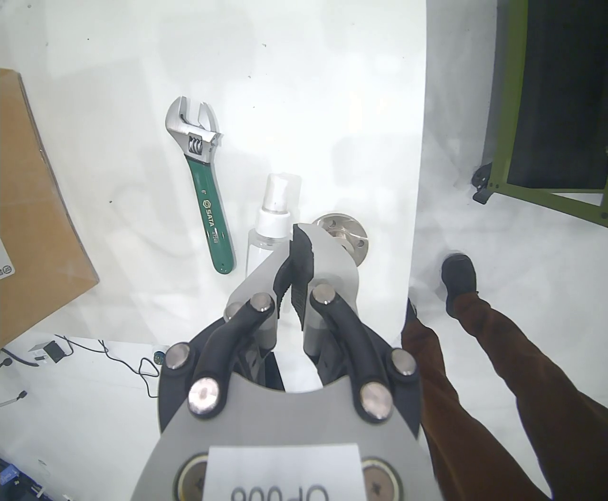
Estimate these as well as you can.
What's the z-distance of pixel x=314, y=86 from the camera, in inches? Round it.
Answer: Approximately 6 in
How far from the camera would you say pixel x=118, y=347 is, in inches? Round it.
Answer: Approximately 49 in
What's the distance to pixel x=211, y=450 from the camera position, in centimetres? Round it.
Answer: Approximately 4 cm
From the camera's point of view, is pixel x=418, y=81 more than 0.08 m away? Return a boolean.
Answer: True
